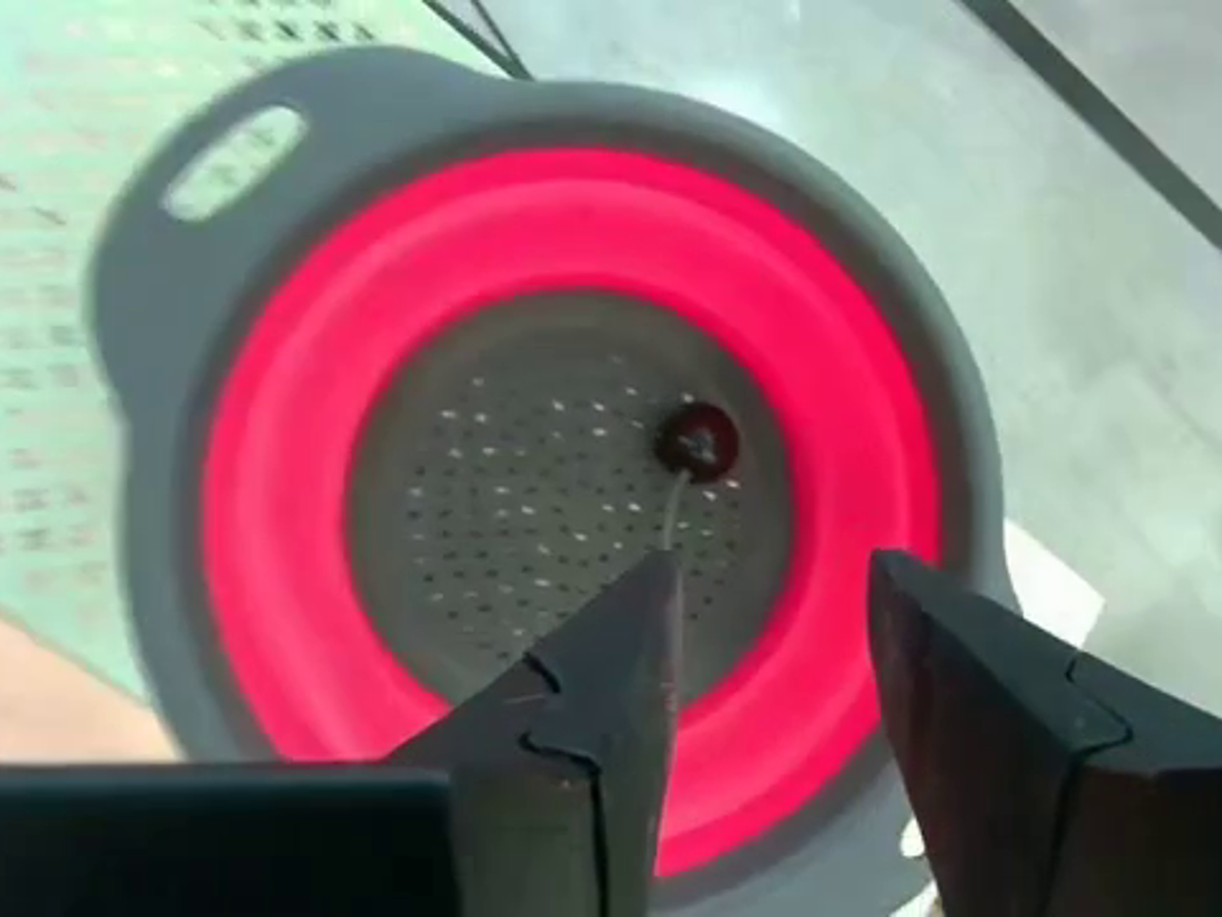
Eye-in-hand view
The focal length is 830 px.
1. Find the distance between the small dark round fruit and the camera. (Unit: mm) No need to be exact. Don't use digits.
two hundred sixty-seven millimetres
2. For a 12 millimetres opening, is the small dark round fruit narrow enough? Write 1 for yes and 0 for no.
0
